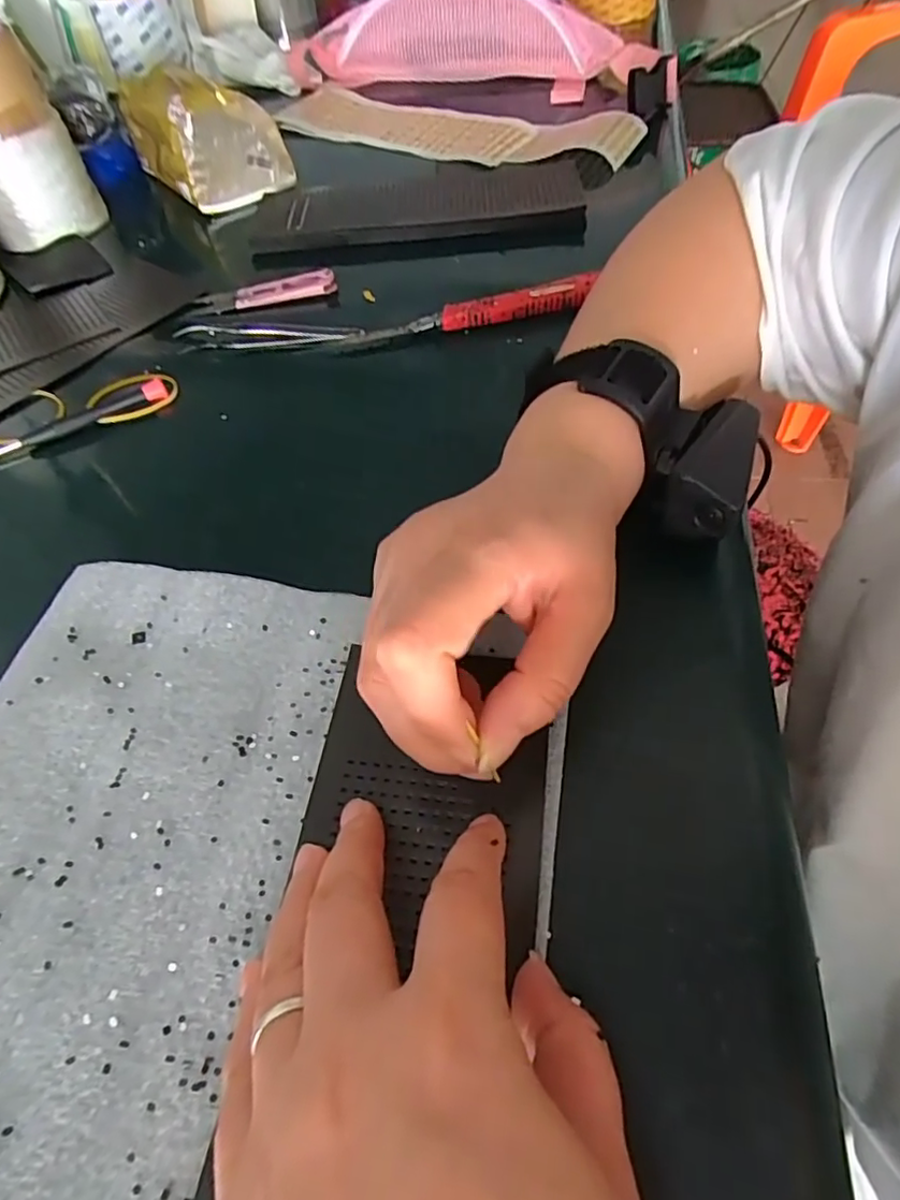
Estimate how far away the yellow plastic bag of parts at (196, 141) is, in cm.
53.6
